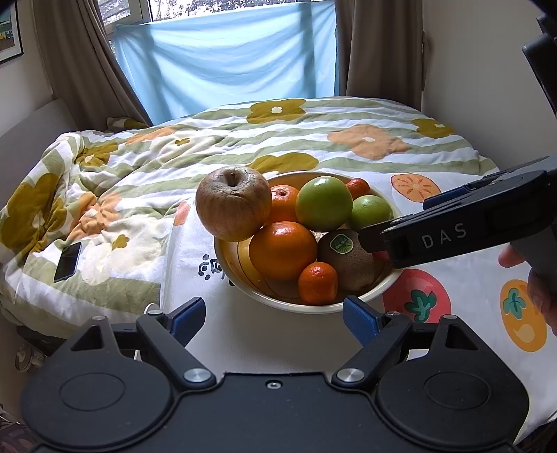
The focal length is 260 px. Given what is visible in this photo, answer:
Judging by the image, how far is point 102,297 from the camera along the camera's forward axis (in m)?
0.470

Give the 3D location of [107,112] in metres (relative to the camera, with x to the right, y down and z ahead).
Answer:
(-1.050, -0.810, 1.235)

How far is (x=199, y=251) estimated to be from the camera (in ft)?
0.940

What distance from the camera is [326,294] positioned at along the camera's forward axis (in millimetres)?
200

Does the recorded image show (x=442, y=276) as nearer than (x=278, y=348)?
No

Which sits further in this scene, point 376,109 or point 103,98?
point 103,98

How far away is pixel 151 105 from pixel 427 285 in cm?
167.7

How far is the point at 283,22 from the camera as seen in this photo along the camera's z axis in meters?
1.074

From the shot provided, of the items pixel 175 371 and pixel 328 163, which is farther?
pixel 328 163

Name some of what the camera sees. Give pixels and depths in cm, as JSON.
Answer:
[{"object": "flowered striped quilt", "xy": [208, 139], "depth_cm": 93.7}, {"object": "black phone", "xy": [67, 261], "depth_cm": 55.1}, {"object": "cream bowl", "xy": [378, 290], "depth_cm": 19.7}, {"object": "wrinkled brown apple", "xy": [234, 204], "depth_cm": 20.7}, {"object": "green sticker", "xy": [342, 244], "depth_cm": 22.2}]

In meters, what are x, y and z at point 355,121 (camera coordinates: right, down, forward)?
(0.335, -0.491, 0.946)

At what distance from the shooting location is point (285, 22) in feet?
3.540

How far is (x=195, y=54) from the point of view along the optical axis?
3.787ft

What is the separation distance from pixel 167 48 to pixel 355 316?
5.369ft

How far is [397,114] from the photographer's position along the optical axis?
100.7cm

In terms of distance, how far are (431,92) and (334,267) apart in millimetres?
1497

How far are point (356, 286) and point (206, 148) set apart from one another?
855 millimetres

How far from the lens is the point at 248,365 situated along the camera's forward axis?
197 mm
